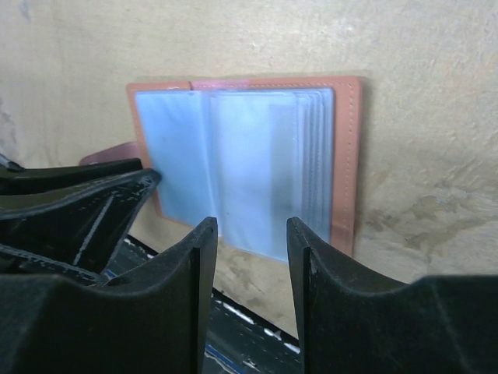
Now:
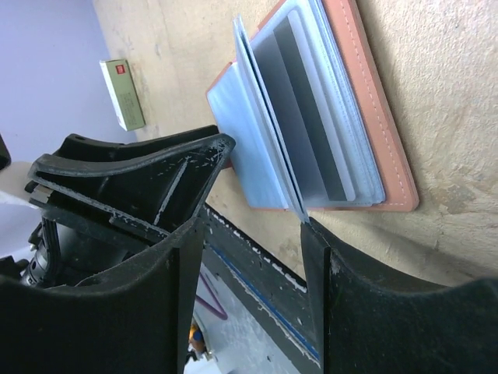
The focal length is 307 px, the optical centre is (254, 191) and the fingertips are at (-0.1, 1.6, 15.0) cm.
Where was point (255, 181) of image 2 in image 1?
[177, 195]
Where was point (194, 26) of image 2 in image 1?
[110, 12]
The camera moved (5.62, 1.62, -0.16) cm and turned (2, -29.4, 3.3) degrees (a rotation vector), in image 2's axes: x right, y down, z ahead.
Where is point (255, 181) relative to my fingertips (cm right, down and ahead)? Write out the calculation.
Match in image 1: (177, 195)
Lens distortion: small
With the camera's turn undone = (177, 195) rotated by (-2, 29.4, -3.3) degrees = (339, 206)
Parallax in x = 339 - 255 = 84 px
Pixels from centre = 339 - 254 = 85 px
Depth = (focal length * move right - pixels from centre * move ahead) / parallax = (307 * 5.62 - 85 * (-0.16)) / 84 = (1725.34 - (-13.6)) / 84 = 1738.94 / 84 = 20.7 cm
Right of the camera = (x - centre x) * depth / focal length = (255 - 254) * 20.7 / 307 = 0.1 cm
Down from the camera = (y - centre y) * depth / focal length = (181 - 191) * 20.7 / 307 = -0.7 cm
From the fingertips = (right, down, depth) - fingertips = (0.1, -0.7, 20.7) - (-0.1, 1.6, 15.0) = (0.2, -2.3, 5.7) cm
Between the fingers? no
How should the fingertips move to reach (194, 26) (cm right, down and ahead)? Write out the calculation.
Match in image 1: (110, 12)
Lens distortion: small
With the camera's turn undone = (110, 12) rotated by (-2, 29.4, -3.3) degrees = (269, 46)
Parallax in x = 269 - 194 = 75 px
Pixels from centre = 269 - 254 = 15 px
Depth = (focal length * move right - pixels from centre * move ahead) / parallax = (307 * 5.62 - 15 * (-0.16)) / 75 = (1725.34 - (-2.4)) / 75 = 1727.74 / 75 = 23.0 cm
Right of the camera ≈ -4.5 cm
Down from the camera ≈ -12.5 cm
From the fingertips = (right, down, depth) - fingertips = (-4.5, -12.5, 23.0) - (-0.1, 1.6, 15.0) = (-4.4, -14.1, 8.0) cm
Between the fingers? no
